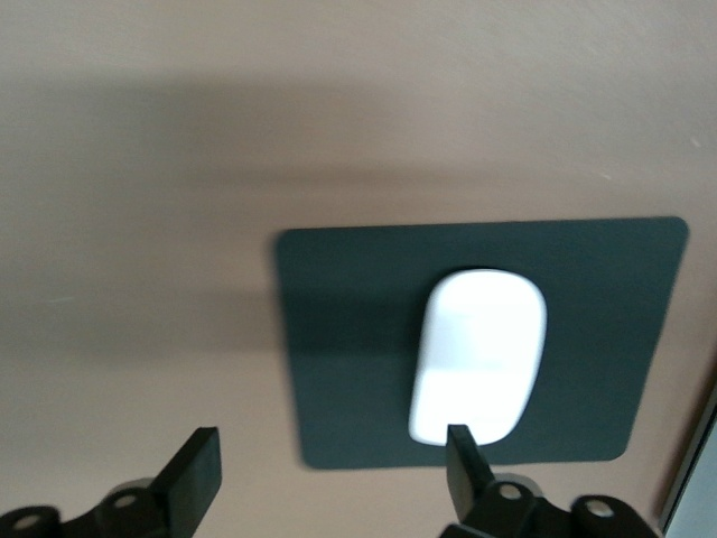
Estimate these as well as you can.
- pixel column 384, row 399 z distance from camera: 26 centimeters
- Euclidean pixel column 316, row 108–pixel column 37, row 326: 19 centimeters
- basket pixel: not found
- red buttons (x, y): can't see any red buttons
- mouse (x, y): column 478, row 355
